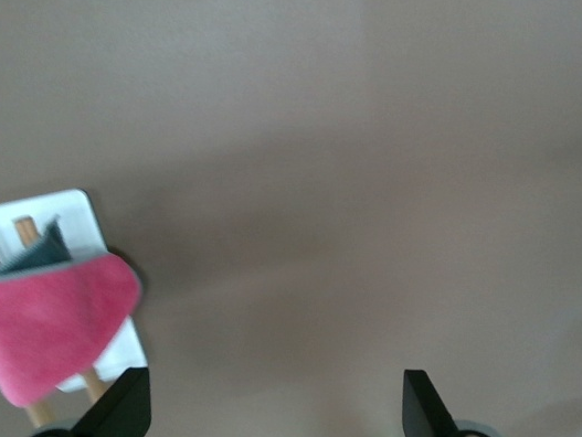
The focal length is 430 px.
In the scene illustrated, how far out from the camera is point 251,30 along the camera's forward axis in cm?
46.0

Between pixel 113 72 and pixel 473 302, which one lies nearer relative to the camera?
pixel 113 72

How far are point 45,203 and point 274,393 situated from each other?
1.279ft

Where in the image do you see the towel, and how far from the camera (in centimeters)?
[42,326], 40.2 centimeters

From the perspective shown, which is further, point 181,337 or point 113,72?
point 181,337

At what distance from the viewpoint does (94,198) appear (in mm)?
486

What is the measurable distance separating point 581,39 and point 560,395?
587 mm

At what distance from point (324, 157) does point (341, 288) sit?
18.4cm

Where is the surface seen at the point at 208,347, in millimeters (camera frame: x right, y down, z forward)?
(-110, 171, 574)

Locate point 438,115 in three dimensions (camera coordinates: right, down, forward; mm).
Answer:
(187, -130, 531)

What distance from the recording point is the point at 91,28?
1.420ft

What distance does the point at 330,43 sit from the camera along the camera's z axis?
48.0 centimetres

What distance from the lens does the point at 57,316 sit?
412 mm

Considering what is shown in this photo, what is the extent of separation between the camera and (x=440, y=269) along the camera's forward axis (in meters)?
0.605

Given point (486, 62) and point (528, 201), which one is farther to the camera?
point (528, 201)

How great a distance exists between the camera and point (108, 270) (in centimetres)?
48.0

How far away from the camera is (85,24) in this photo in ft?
1.414

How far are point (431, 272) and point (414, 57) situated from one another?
0.291 metres
